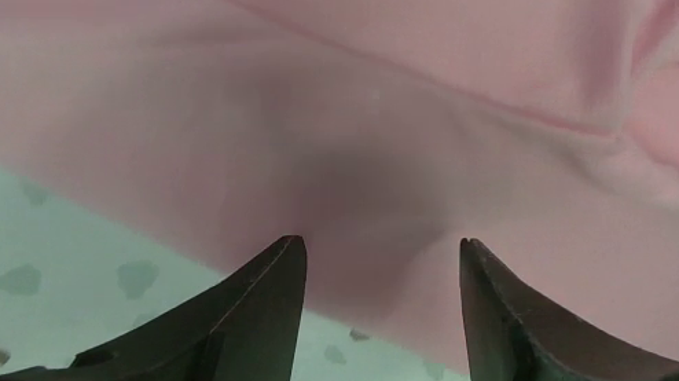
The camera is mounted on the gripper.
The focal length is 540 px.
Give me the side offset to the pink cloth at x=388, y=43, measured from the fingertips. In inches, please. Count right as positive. 0.1
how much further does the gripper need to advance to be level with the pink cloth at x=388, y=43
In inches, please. 1.4
